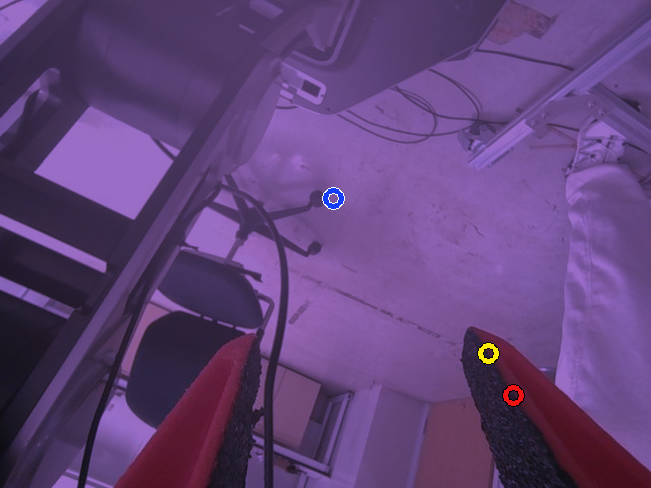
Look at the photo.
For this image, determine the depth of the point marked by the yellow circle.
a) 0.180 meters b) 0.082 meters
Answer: b) 0.082 meters
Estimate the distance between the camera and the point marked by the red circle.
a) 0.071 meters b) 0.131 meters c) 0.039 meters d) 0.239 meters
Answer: a) 0.071 meters
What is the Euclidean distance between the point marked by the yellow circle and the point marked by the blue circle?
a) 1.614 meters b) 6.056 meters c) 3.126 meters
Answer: a) 1.614 meters
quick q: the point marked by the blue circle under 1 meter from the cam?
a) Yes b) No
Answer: b) No
